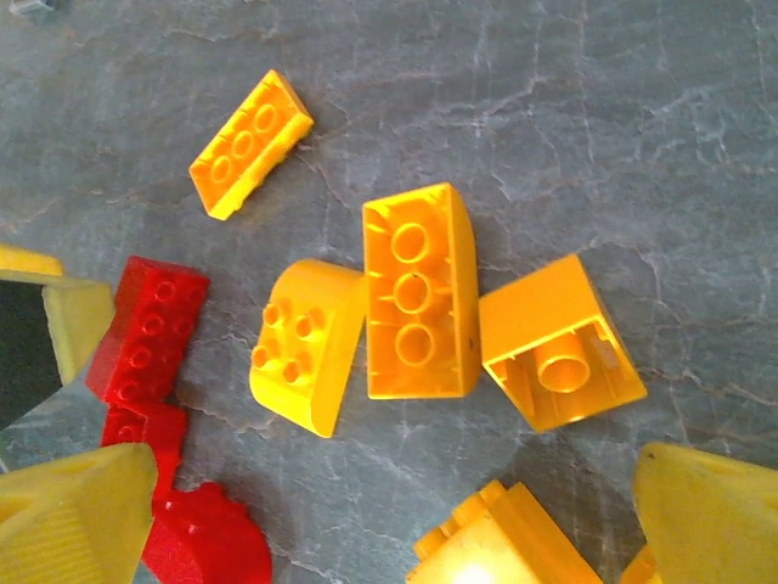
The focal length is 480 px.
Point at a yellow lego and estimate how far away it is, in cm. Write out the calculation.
Location: (552, 347)
Endpoints: (517, 279), (584, 417)
Apparent span = √((584 − 517)² + (417 − 279)²) = 153 px
Actual span ≈ 4.2 cm
Distance = focal length × actual span ÷ apparent span = 480 × 4.2 ÷ 153 = 13.2 cm
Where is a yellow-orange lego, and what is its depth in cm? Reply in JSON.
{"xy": [271, 121], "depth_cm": 21.2}
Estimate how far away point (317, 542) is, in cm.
17.6
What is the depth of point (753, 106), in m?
0.126
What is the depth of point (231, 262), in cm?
22.3
